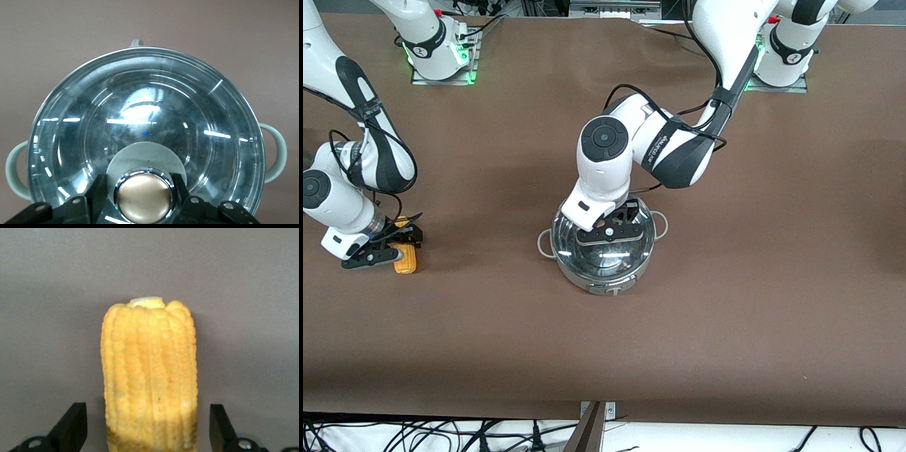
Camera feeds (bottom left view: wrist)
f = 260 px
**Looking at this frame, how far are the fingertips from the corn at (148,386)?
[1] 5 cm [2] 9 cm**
[1]

